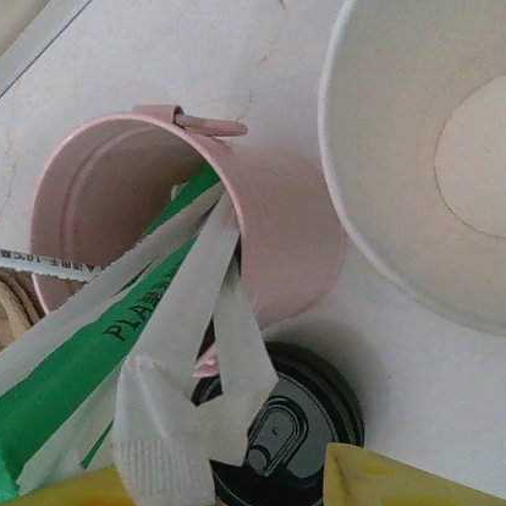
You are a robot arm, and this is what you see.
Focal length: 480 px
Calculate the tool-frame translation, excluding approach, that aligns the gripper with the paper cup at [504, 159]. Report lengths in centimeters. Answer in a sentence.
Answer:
The in-plane displacement from the gripper axis to the paper cup at [504, 159] amounts to 9.0 centimeters to the right and 3.7 centimeters up.
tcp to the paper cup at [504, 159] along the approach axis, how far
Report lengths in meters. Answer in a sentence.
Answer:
Ignoring sideways offset, the paper cup at [504, 159] is ahead of the fingertips along the approach axis by 0.114 meters.
